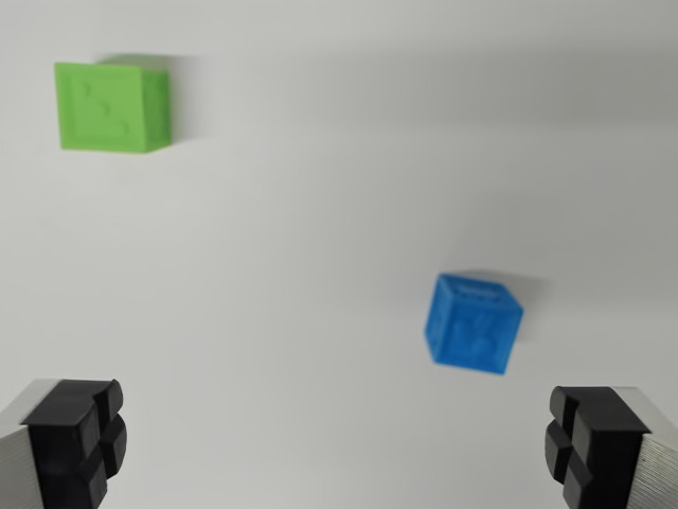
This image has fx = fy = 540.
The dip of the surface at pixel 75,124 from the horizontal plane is 2°.
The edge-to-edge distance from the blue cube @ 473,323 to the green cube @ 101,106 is 0.223 metres.
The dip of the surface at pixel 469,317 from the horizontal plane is 3°.
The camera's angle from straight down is 16°.
